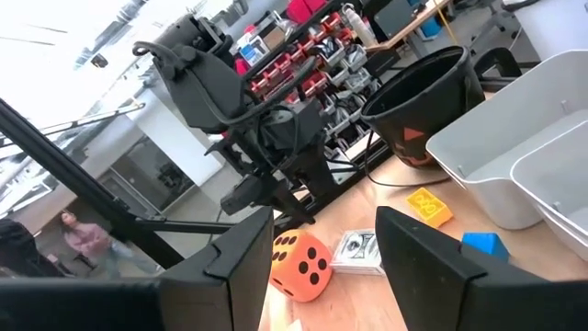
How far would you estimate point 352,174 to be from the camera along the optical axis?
62.5 cm

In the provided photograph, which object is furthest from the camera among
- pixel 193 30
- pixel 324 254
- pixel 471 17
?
pixel 471 17

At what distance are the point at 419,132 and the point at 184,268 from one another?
0.420m

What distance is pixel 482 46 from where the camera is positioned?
110.46 inches

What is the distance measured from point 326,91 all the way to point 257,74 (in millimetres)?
518

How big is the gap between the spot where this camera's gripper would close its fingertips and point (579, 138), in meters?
0.285

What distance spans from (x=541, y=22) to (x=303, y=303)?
194.3 cm

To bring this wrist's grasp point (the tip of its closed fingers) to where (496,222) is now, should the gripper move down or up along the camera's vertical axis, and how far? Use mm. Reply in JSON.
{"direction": "down", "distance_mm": 40}

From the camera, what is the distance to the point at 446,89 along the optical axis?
389 millimetres

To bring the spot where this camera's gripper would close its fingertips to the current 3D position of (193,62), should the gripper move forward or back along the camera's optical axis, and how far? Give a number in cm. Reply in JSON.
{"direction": "forward", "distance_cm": 20.6}

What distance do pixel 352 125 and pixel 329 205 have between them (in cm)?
168.5

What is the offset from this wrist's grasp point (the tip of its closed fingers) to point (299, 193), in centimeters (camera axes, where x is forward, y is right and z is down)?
(62.3, 0.1, 4.6)

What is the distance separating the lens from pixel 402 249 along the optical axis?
83 millimetres

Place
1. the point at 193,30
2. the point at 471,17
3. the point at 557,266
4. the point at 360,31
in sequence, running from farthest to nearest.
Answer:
the point at 471,17 > the point at 360,31 > the point at 193,30 > the point at 557,266

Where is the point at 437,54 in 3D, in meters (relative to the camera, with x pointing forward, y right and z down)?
(0.492, 0.238, -0.188)

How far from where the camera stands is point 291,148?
35.9 cm

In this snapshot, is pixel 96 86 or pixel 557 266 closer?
pixel 557 266

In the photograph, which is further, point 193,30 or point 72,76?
point 72,76

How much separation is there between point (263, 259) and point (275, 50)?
2153 mm

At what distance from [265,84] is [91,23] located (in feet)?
9.334

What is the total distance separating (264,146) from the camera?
361 mm

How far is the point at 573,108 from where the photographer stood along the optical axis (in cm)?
36.8

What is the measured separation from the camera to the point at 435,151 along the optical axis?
0.398m

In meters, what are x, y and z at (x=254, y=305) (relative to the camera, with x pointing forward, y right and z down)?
(0.077, -0.011, 0.036)

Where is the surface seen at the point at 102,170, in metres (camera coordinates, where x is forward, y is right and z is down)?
(4.706, -3.090, 0.050)

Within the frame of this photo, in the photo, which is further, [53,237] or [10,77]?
[53,237]

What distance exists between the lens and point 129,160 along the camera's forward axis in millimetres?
4778
